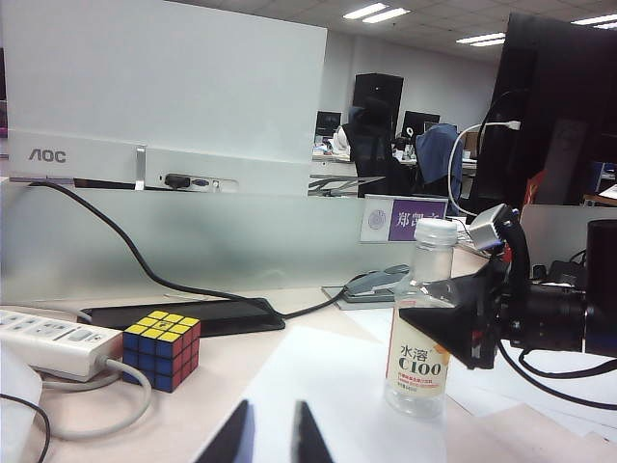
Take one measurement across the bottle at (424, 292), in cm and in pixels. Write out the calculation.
Real size ≈ 20.3 cm
Edge pixels: (413, 415), (432, 219)
Apparent size = √((432 - 413)² + (415 - 219)²) = 197 px
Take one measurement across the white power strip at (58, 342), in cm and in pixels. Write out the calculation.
Real size ≈ 6.0 cm
Edge pixels: (53, 374), (62, 321)
Apparent size = √((62 - 53)² + (374 - 321)²) = 54 px
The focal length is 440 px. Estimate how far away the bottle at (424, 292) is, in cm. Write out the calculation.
Depth = focal length · real size / apparent size = 440 · 20.3 / 197 = 45.3 cm
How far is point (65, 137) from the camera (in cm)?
76.4
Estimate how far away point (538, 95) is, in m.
0.99
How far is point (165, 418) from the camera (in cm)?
41.5
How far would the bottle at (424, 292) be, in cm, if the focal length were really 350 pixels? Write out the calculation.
Depth = focal length · real size / apparent size = 350 · 20.3 / 197 = 36.1 cm
